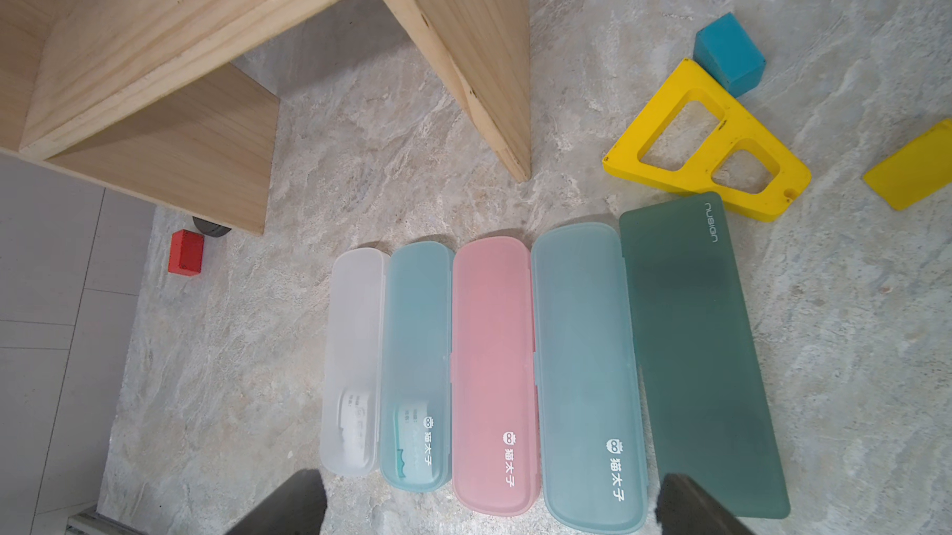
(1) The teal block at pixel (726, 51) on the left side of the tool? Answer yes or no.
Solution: no
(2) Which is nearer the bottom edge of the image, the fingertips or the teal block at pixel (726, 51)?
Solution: the fingertips
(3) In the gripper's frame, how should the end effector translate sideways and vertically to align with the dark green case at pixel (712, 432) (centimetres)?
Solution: 14 cm to the right, then 10 cm down
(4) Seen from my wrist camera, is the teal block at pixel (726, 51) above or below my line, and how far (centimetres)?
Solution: 11 cm up
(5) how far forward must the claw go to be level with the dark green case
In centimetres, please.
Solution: approximately 11 cm
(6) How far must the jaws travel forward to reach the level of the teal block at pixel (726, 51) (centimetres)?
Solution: approximately 24 cm
